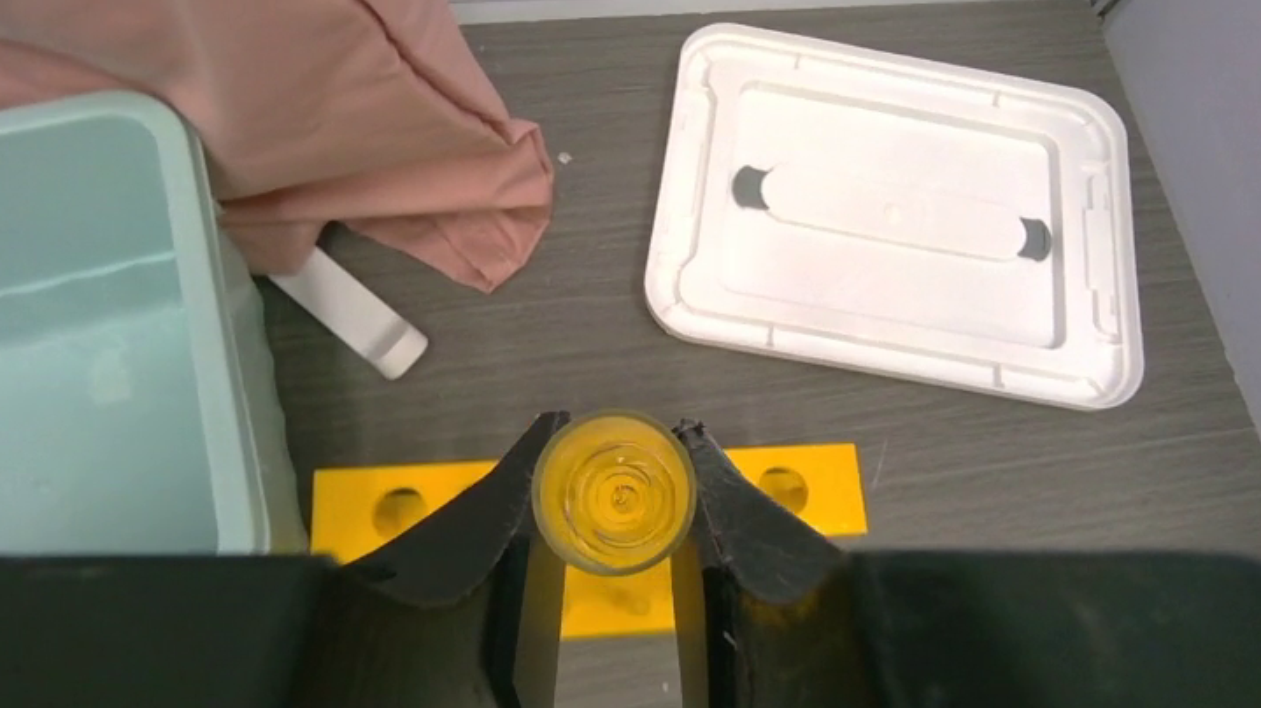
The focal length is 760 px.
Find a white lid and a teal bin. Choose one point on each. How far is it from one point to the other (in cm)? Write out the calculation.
White lid: at (890, 237), depth ≈ 46.5 cm
Teal bin: at (90, 419), depth ≈ 39.0 cm
Difference across the image ≈ 45.2 cm
Depth difference = 46.5 − 39.0 = 7.5 cm
Straight-line distance = √(difference across the image² + depth difference²) = √(45.2² + 7.5²) = 45.8 cm
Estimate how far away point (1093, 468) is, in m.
0.432
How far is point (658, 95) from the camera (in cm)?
48.8
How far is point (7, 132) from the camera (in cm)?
28.6
